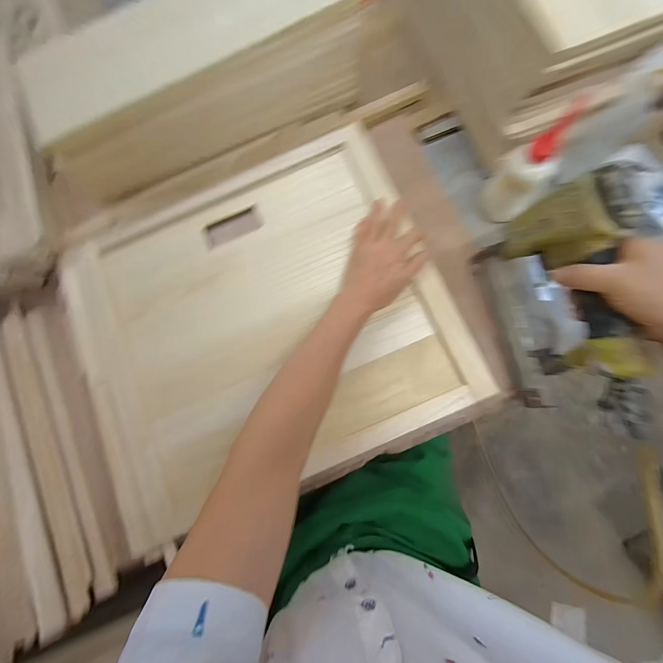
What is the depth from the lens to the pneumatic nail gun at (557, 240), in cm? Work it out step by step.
Edges: (655, 166), (636, 441)
True size parallel to the image plane: about 31.1 cm
Apparent size = sqrt((655 - 636)^2 + (441 - 166)^2) = 276 px
Focal length: about 290 px
Distance = focal length * true size / apparent size = 290 * 31.1 / 276 = 32.7 cm
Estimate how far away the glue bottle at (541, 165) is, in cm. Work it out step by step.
Edges: (482, 192), (590, 105)
True size parallel to the image plane: about 17.8 cm
Apparent size = sqrt((590 - 482)^2 + (192 - 105)^2) = 139 px
Distance = focal length * true size / apparent size = 290 * 17.8 / 139 = 37.1 cm
